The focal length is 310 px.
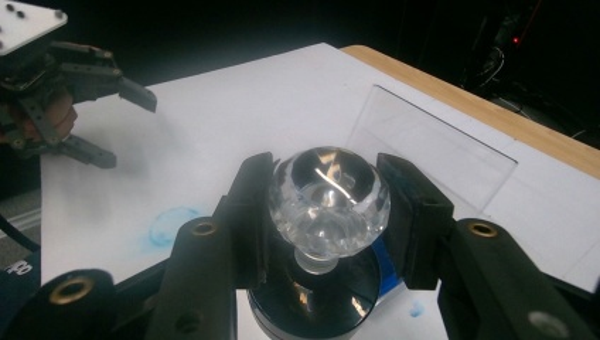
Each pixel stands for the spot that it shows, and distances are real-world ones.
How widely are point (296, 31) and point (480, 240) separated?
137.4cm

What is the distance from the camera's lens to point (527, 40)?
1.64 m

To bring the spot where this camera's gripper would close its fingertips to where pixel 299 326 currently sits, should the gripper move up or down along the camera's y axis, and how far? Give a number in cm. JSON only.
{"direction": "down", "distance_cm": 3.9}

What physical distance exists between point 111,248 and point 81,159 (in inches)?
3.27

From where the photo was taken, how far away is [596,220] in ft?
0.93

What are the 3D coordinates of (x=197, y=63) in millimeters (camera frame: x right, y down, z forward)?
(-348, -370, 1051)

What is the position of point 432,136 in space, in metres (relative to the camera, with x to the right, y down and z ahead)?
(0.110, -0.028, 0.252)

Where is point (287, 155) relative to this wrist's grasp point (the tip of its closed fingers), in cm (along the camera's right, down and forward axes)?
(-2.1, -2.6, 24.1)

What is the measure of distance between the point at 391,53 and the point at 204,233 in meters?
1.55

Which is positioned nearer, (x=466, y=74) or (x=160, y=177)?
(x=160, y=177)

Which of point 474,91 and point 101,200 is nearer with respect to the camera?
point 101,200

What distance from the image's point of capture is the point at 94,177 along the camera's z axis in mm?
327

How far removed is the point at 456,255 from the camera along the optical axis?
7.0 centimetres

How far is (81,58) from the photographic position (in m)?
0.29

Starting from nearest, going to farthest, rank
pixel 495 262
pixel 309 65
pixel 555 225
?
pixel 495 262, pixel 555 225, pixel 309 65

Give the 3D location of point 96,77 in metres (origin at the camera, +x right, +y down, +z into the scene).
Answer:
(-0.194, -0.090, 0.293)

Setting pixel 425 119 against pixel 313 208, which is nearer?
pixel 313 208

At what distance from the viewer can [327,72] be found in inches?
20.24

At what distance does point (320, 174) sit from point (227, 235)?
32 millimetres

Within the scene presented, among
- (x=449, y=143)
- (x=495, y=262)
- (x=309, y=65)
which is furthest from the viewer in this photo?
(x=309, y=65)

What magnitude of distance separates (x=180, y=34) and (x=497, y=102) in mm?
1662

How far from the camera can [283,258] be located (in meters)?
0.10

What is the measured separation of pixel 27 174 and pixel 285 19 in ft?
3.69

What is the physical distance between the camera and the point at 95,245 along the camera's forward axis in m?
0.26

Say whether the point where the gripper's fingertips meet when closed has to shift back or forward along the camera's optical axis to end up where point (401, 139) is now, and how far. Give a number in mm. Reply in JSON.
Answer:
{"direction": "forward", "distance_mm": 163}

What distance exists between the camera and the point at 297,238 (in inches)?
3.27

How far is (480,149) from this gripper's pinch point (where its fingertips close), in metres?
0.17
